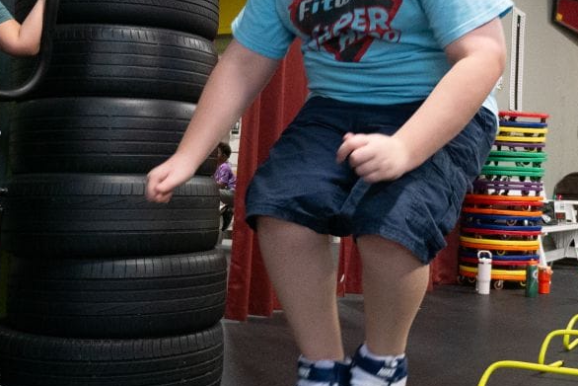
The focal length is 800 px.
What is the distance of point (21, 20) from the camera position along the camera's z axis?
109 inches

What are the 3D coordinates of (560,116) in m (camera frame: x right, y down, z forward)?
(2.92, -0.81, 8.30)

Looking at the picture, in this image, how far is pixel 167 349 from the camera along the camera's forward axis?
8.39ft

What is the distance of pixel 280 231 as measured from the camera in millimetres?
1280

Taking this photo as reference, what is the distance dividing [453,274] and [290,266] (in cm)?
499

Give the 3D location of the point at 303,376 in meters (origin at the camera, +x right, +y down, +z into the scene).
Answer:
(0.03, 0.31, 1.40)

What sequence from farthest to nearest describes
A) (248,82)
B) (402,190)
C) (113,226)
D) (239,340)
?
(239,340) > (113,226) > (248,82) > (402,190)

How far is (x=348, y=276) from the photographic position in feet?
17.0

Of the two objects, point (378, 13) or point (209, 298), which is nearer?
point (378, 13)

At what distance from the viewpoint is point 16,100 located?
2310 mm

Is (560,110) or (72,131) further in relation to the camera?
(560,110)

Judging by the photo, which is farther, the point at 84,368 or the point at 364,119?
the point at 84,368

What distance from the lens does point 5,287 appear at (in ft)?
9.60

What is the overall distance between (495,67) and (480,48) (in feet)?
0.12

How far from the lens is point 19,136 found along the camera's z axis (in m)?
2.70

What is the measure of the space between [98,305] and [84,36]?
0.82 m

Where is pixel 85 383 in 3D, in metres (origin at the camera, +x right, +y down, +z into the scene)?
(-0.58, 0.55, 2.50)

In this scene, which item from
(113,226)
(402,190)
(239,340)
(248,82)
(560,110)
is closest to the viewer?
(402,190)

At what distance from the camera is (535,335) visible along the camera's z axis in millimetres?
4082

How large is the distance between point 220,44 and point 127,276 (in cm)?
771

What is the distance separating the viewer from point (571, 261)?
7.78 m

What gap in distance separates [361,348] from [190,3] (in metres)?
1.62

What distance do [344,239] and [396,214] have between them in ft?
13.0
